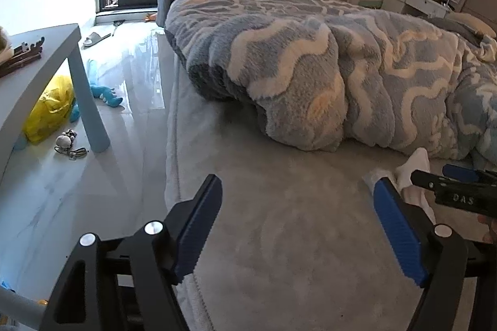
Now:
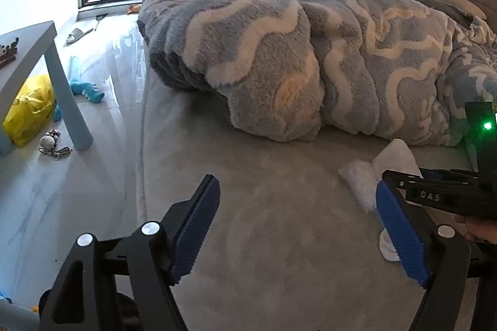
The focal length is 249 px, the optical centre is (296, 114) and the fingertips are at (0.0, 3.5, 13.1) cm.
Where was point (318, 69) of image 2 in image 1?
[343, 87]
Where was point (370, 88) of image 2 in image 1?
[387, 105]
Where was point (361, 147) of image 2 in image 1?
[377, 158]
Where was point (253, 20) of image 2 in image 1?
[290, 41]
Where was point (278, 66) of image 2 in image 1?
[311, 83]
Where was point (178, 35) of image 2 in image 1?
[222, 51]
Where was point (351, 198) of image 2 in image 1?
[369, 202]
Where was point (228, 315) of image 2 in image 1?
[263, 302]
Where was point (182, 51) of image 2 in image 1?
[227, 66]
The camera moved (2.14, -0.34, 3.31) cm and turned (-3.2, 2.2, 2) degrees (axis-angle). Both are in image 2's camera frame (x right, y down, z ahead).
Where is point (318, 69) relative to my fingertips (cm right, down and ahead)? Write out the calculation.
In image 1: (343, 87)
Lens distortion: too large to triangulate
Depth by eye ~ 26.6 cm
Right of the camera = (x - centre x) * depth / focal length = (318 - 296) * 26.6 / 249 = 2.4 cm
Down from the camera = (y - centre y) * depth / focal length = (69 - 114) * 26.6 / 249 = -4.8 cm
From the fingertips = (right, down, depth) - fingertips = (2.4, -4.8, 26.6) - (0.0, 3.5, 13.1) = (2.4, -8.3, 13.5) cm
Would the fingertips close on that exact spot? no
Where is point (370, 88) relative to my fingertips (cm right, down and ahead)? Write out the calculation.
In image 1: (387, 105)
Lens distortion: small
With the camera's turn undone = (387, 105) rotated by (3.2, -2.2, -2) degrees = (376, 88)
Shift in x = 376 - 370 = 6 px, too small to triangulate
Depth by eye ~ 29.3 cm
Right of the camera ~ 9.0 cm
Down from the camera ~ -3.2 cm
From the fingertips = (right, down, depth) - fingertips = (9.0, -3.2, 29.3) - (0.0, 3.5, 13.1) = (9.0, -6.7, 16.2) cm
Would the fingertips close on that exact spot? no
